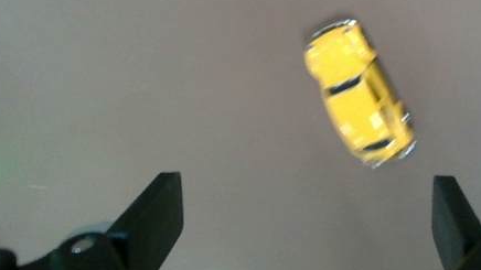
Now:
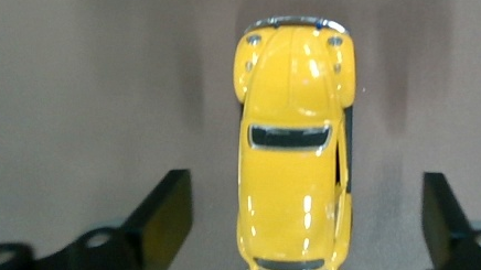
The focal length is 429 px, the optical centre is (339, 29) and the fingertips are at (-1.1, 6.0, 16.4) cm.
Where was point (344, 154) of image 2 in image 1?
[379, 82]
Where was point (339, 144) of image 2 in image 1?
[370, 79]
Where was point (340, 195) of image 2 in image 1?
[384, 104]
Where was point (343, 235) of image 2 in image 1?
[399, 123]
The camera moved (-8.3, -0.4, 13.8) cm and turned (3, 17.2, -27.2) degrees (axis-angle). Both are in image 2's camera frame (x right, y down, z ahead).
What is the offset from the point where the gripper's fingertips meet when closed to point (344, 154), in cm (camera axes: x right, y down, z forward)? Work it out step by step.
In image 1: (379, 82)
Lens distortion: small
Without the rotation = (379, 82) rotated by (-3, -17.2, 27.2) degrees = (218, 88)
Shift in x = 218 - 344 = -126 px
Pixels from centre = 218 - 339 = -121 px
Depth = (focal length * move right - pixels from centre * move ahead) / shift = (429 * (-8.3) - (-121) * 13.8) / (-126) = (-3560.7 - (-1669.8)) / (-126) = -1890.9 / (-126) = 15.0 cm
Right of the camera = (x - centre x) * depth / focal length = (344 - 339) * 15.0 / 429 = 0.2 cm
Down from the camera = (y - centre y) * depth / focal length = (154 - 29) * 15.0 / 429 = 4.4 cm
From the fingertips = (right, down, depth) - fingertips = (0.2, 4.4, 15.0) - (-1.1, 6.0, 16.4) = (1.3, -1.6, -1.4) cm
Between the fingers? maybe
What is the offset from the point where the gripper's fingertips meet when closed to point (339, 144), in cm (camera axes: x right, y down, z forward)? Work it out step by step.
In image 1: (370, 79)
Lens distortion: small
Without the rotation = (370, 79) rotated by (-3, -17.2, 27.2) degrees = (211, 81)
Shift in x = 211 - 339 = -128 px
Pixels from centre = 211 - 339 = -128 px
Depth = (focal length * move right - pixels from centre * move ahead) / shift = (429 * (-8.3) - (-128) * 13.8) / (-128) = (-3560.7 - (-1766.4)) / (-128) = -1794.3 / (-128) = 14.0 cm
Right of the camera = (x - centre x) * depth / focal length = (339 - 339) * 14.0 / 429 = 0.0 cm
Down from the camera = (y - centre y) * depth / focal length = (144 - 29) * 14.0 / 429 = 3.8 cm
From the fingertips = (right, down, depth) - fingertips = (0.0, 3.8, 14.0) - (-1.1, 6.0, 16.4) = (1.1, -2.2, -2.4) cm
Between the fingers? no
